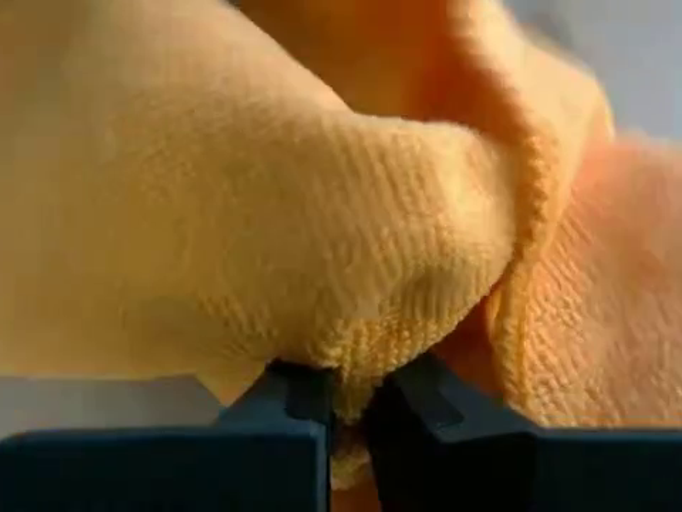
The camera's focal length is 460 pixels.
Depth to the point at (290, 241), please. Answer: 7.3 centimeters
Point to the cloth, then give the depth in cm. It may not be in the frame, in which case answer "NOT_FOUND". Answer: (283, 242), 7.3 centimeters
